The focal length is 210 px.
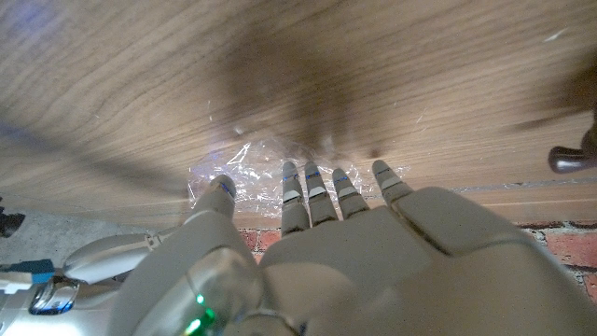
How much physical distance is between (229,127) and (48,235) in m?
0.845

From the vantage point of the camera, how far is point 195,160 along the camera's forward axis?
0.229m

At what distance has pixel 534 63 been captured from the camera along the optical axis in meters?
0.106

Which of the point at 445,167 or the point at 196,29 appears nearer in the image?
the point at 196,29

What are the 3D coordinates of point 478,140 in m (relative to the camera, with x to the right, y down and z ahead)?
(0.151, -0.025, 0.170)

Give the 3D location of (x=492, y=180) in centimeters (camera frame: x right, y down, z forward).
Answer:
(23.6, 0.8, 24.6)

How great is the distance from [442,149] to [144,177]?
0.361 m

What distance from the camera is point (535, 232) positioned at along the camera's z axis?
43.2cm

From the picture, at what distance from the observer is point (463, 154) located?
0.193 metres

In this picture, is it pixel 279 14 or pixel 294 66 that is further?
pixel 294 66

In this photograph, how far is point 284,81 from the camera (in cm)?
12.4

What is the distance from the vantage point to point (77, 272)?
0.167m

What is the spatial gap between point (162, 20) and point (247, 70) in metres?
0.042

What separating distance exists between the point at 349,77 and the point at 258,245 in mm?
644

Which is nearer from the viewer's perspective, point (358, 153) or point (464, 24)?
point (464, 24)

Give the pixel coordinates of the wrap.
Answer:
[252, 173]

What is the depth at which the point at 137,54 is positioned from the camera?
0.112 meters

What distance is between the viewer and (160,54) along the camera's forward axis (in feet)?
0.364
